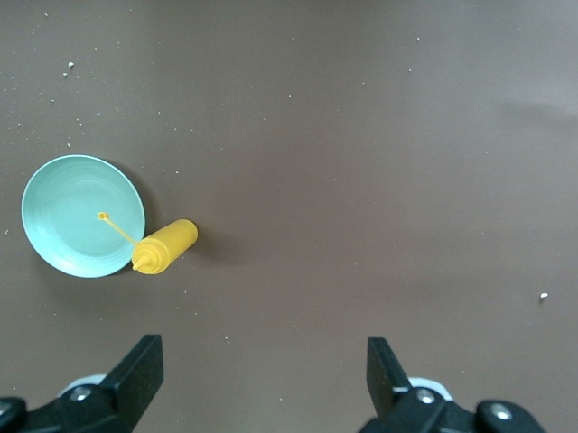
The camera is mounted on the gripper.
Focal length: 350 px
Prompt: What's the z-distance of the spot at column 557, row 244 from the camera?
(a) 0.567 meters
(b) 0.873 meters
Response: a

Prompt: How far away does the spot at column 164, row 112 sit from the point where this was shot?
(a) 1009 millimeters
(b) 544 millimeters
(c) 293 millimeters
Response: b

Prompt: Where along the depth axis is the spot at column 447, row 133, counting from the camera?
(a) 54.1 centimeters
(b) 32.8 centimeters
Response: a

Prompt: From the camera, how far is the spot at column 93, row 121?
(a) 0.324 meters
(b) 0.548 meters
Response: b

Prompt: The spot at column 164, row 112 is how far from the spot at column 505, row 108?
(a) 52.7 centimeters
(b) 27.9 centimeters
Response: a

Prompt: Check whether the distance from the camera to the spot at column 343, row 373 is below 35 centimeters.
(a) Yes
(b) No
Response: b

